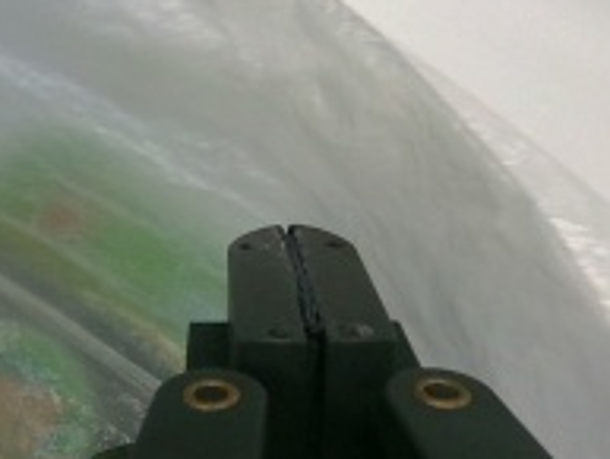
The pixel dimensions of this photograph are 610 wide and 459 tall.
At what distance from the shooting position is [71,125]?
0.232 meters

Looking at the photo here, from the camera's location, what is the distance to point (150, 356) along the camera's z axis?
182 mm

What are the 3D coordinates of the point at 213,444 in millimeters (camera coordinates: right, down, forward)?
(-9, 20, 63)

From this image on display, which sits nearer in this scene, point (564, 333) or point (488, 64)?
point (564, 333)

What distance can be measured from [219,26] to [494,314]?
0.441 ft

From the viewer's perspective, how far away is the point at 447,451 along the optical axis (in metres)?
0.065

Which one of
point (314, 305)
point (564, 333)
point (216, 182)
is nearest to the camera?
point (314, 305)

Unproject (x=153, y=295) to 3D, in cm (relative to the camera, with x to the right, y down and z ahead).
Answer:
(-4.4, 1.9, 19.6)

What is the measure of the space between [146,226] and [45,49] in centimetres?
8.5

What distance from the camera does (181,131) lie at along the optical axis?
8.90 inches

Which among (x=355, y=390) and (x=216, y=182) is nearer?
(x=355, y=390)

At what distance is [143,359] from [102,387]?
0.043 ft

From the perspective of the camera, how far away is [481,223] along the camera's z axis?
0.193 meters

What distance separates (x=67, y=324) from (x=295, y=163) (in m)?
0.083

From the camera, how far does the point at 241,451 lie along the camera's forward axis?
6.2cm

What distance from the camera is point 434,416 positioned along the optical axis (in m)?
0.071

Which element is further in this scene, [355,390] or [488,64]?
[488,64]

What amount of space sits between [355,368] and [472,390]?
13 mm

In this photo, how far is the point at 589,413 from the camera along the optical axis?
17.1 centimetres

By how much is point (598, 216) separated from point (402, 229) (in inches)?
2.15

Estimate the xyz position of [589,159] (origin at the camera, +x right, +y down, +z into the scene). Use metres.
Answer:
(0.081, -0.020, 0.207)

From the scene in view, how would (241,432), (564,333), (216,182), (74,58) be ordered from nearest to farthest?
(241,432), (564,333), (216,182), (74,58)

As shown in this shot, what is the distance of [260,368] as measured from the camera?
0.078m
